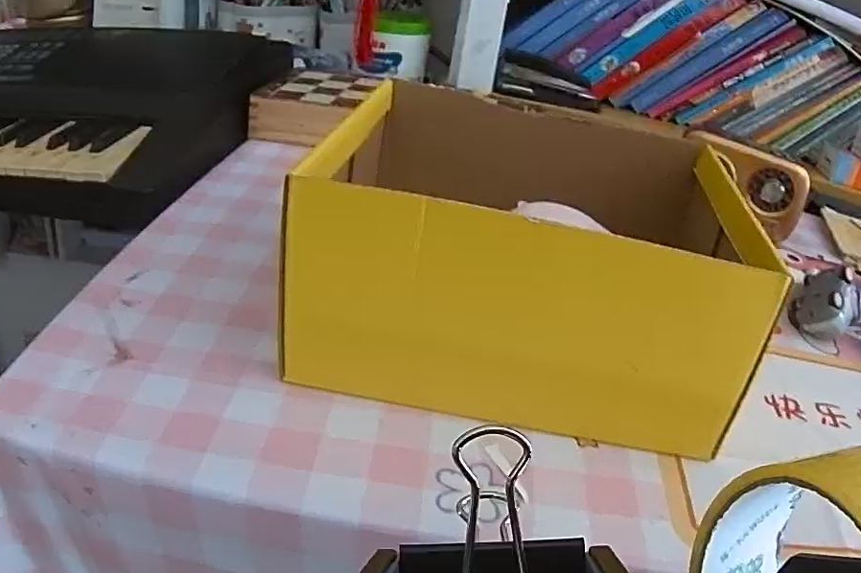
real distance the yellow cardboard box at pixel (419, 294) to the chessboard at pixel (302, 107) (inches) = 16.0
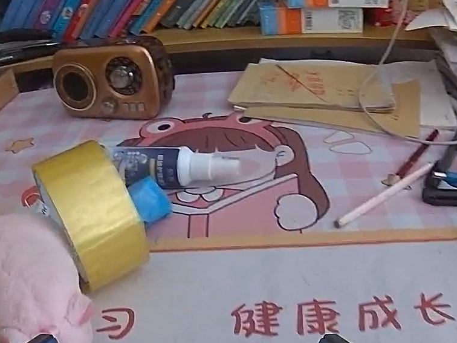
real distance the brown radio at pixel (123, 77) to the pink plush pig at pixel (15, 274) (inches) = 12.1
